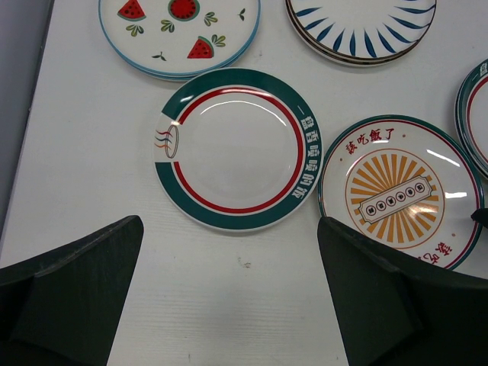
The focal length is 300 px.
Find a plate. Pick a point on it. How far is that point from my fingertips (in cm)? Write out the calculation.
Where the fingertips would meet: at (230, 221), depth ≈ 14.9 cm
Plate: at (410, 194), depth ≈ 36.5 cm
Forward = object depth - fingertip depth = 36.5 - 14.9 = 21.6 cm
Right of the fingertips ≈ 21.5 cm
Down from the fingertips ≈ -0.9 cm
Straight-line distance = √(forward² + right² + down²) = √(21.6² + 21.5² + (-0.9)²) = 30.5 cm
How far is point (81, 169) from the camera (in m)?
0.360
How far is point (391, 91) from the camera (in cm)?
39.1
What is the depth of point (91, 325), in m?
0.099
